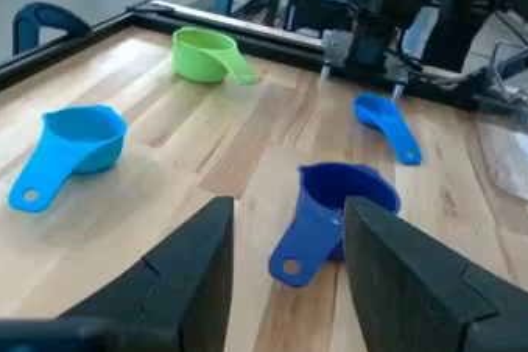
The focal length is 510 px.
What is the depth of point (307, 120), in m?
0.596
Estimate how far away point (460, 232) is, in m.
0.438
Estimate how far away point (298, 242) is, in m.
0.328
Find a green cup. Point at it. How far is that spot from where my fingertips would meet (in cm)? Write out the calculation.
Where the fingertips would meet: pixel (296, 221), depth ≈ 11.0 cm
Green cup: pixel (209, 59), depth ≈ 61.4 cm
Forward = object depth − fingertip depth = 61.4 − 11.0 = 50.4 cm
Right of the fingertips ≈ -5.8 cm
Down from the fingertips ≈ -10.8 cm
Straight-line distance = √(forward² + right² + down²) = √(50.4² + (-5.8)² + (-10.8)²) = 51.9 cm
